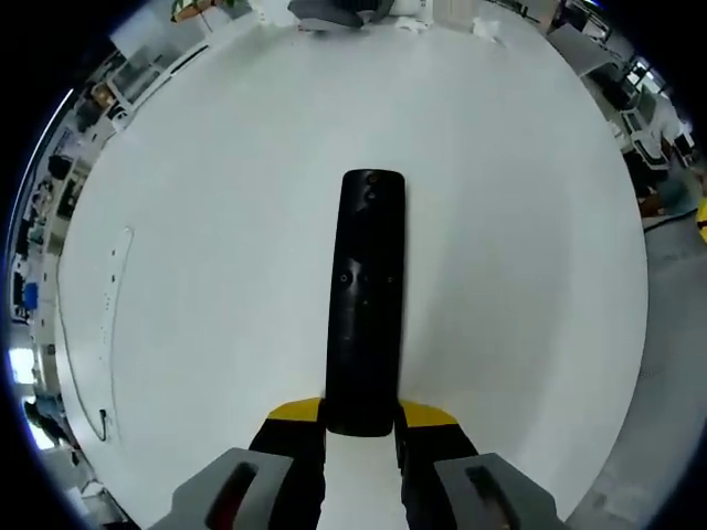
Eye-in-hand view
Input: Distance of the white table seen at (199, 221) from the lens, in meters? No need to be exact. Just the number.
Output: 0.14
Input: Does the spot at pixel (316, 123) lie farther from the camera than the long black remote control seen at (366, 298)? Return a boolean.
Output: true
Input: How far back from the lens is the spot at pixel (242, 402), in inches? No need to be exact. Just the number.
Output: 5
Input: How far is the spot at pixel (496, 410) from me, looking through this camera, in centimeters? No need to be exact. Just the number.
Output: 12
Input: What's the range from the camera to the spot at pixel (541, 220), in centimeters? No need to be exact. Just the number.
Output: 13
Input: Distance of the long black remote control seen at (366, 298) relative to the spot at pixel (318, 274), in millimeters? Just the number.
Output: 37
